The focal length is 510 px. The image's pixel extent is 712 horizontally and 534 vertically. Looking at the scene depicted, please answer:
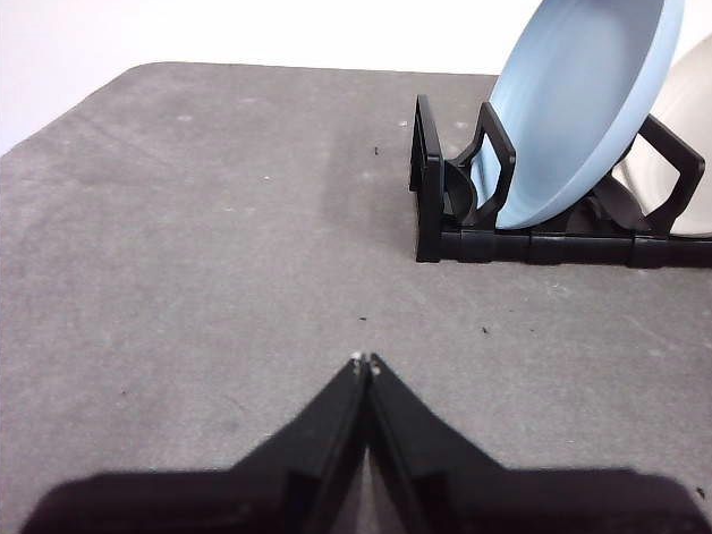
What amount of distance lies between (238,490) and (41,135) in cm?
56.7

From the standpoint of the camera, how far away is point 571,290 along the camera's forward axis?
0.336m

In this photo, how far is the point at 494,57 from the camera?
714 mm

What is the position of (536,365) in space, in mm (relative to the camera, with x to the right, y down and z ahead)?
(100, 54, 282)

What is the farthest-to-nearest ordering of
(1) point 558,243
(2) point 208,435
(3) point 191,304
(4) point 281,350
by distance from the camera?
(1) point 558,243 > (3) point 191,304 > (4) point 281,350 > (2) point 208,435

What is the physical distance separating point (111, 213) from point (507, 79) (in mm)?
332

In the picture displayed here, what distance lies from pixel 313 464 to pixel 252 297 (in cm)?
25.1

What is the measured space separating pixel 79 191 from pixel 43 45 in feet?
1.352

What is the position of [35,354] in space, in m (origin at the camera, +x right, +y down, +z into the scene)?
(-0.173, 0.047, 0.282)

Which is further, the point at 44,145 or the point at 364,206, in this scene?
the point at 44,145

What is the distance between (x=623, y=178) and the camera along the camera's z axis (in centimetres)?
41.8

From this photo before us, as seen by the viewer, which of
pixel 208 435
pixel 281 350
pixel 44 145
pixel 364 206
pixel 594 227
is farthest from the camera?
pixel 44 145

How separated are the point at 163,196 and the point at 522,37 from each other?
316 mm

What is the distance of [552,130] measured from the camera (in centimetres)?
36.9

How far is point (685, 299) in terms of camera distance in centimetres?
32.9

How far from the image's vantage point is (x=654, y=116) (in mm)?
415

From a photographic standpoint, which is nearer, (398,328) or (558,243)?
(398,328)

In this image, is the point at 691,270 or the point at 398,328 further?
the point at 691,270

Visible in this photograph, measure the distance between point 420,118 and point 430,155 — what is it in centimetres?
7.7

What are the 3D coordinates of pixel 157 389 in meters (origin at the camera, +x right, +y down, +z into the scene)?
(-0.101, 0.062, 0.264)

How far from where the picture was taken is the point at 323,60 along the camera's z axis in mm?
720

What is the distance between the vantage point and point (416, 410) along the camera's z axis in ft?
0.319

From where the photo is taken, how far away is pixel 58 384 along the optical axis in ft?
0.873
